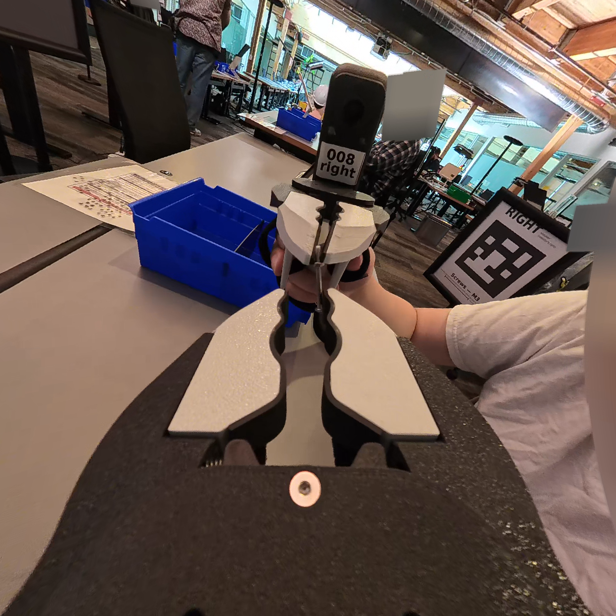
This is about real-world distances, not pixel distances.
distance from the spot at (147, 148) to the spot at (571, 50) is roughly 249.3 inches
The spot at (457, 149) appears at a camera distance of 190.2 inches.
Between the spot at (125, 303) and the spot at (416, 508), the one more in the foreground is the spot at (416, 508).
The estimated depth of the spot at (571, 50) from the camera is 153.3 inches.
Relative to the camera, the spot at (247, 288) sits at a depth of 16.0 inches.
